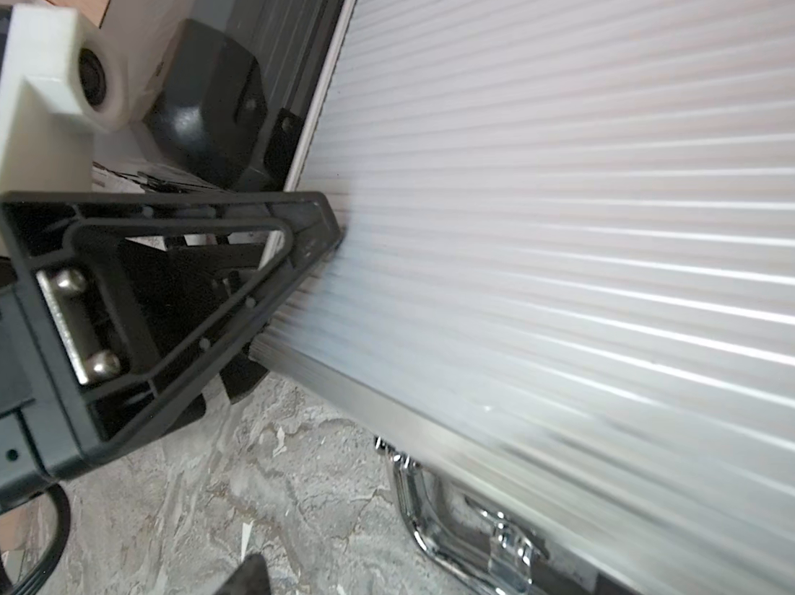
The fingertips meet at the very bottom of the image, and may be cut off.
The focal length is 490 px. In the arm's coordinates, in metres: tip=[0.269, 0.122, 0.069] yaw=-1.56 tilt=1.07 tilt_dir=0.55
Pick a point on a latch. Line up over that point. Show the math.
Latch: at (513, 554)
Going straight down, the gripper lands at: (444, 584)
Error right in the image ≈ -0.025 m, after correcting for the viewing angle (in raw pixels, the point is right of the landing spot)
Error up in the image ≈ 0.002 m
Image right, in the arm's axes = (cos(yaw), sin(yaw)) = (cos(-1.56), sin(-1.56)) = (0.011, -1.000)
Image up, in the arm's axes = (-sin(yaw), cos(yaw)) = (1.000, 0.011)
Move = error right * image right + error up * image up = -0.025 * (0.011, -1.000) + 0.002 * (1.000, 0.011) = (0.002, 0.025) m
Target = tip + move = (0.269, 0.122) + (0.002, 0.025) = (0.271, 0.147) m
Length of the move = sqrt(0.002^2 + 0.025^2) = 0.025 m
Lined up before moving (within 0.02 m)? 0.025 >= 0.02, so no
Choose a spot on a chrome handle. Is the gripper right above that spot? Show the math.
Chrome handle: at (448, 554)
Going straight down, the gripper lands at: (444, 584)
Error right in the image ≈ -0.052 m
Error up in the image ≈ 0.002 m
Image right, in the arm's axes = (cos(yaw), sin(yaw)) = (cos(-1.56), sin(-1.56)) = (0.011, -1.000)
Image up, in the arm's axes = (-sin(yaw), cos(yaw)) = (1.000, 0.011)
Move = error right * image right + error up * image up = -0.052 * (0.011, -1.000) + 0.002 * (1.000, 0.011) = (0.001, 0.052) m
Target = tip + move = (0.269, 0.122) + (0.001, 0.052) = (0.270, 0.174) m
Length of the move = sqrt(0.001^2 + 0.052^2) = 0.052 m
Lined up (within 0.02 m)? 0.052 >= 0.02, so no
